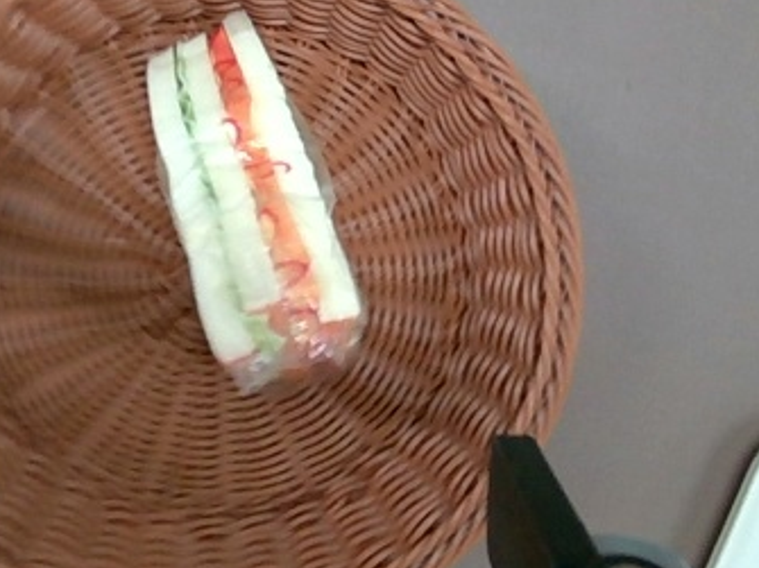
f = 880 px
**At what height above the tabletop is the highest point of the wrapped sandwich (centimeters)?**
Approximately 12.9 cm

